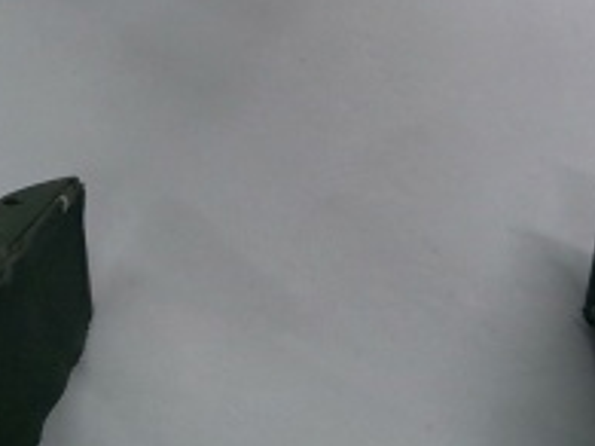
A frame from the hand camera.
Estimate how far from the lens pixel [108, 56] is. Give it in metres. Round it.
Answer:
0.12 metres
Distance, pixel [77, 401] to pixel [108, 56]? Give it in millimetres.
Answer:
62 millimetres
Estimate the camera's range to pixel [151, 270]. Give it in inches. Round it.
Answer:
4 inches
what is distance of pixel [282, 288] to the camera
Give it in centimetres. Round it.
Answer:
11 centimetres
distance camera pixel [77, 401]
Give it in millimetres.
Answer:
100 millimetres
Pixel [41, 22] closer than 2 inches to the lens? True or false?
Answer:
false
